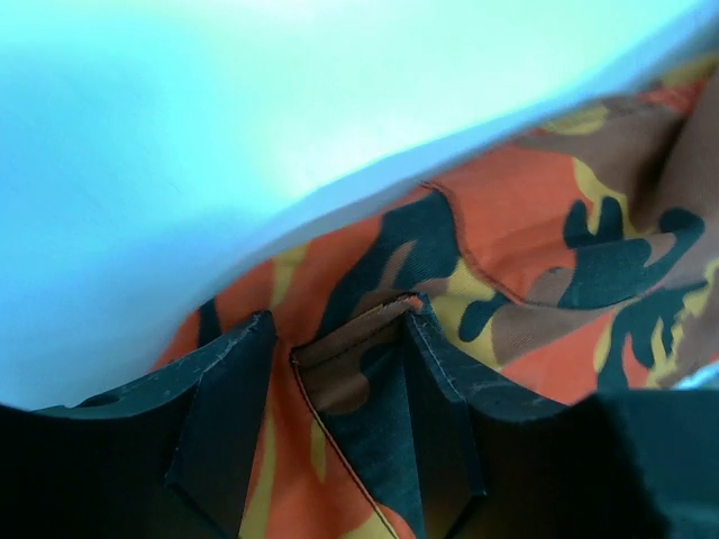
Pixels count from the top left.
Pixel (43, 211) has a depth from the camera of 0.12 meters.
The trousers near (371, 359) has a depth from the camera of 0.15 meters.
Pixel (463, 136) has a depth from the camera of 0.16 meters.
Pixel (212, 258) has a depth from the camera of 0.14 meters.
Pixel (327, 170) has a depth from the camera of 0.14 meters.
